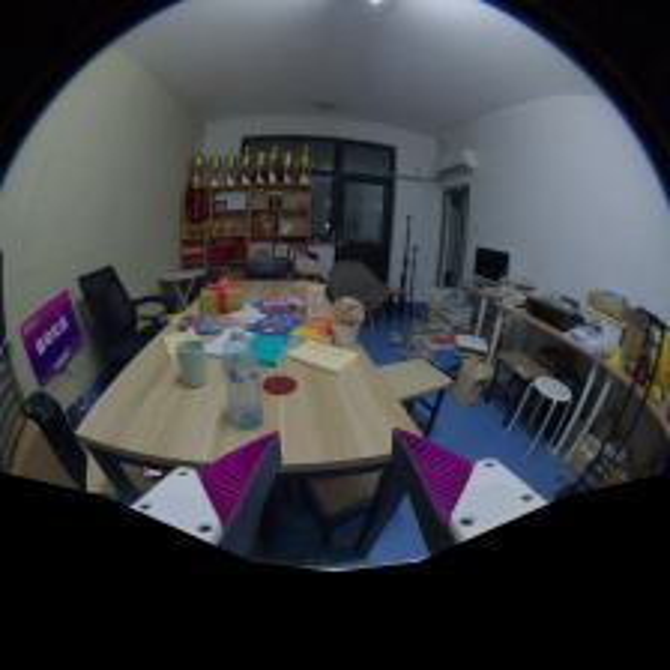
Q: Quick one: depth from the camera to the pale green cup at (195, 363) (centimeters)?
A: 59.2 centimeters.
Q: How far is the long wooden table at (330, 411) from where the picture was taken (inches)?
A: 23.3 inches.
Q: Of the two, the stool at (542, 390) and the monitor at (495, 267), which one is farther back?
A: The monitor.
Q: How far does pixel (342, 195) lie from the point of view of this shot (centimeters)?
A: 352.2 centimeters.
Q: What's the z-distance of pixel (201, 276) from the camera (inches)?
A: 105.2 inches.
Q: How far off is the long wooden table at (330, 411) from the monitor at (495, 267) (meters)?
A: 2.753 meters.
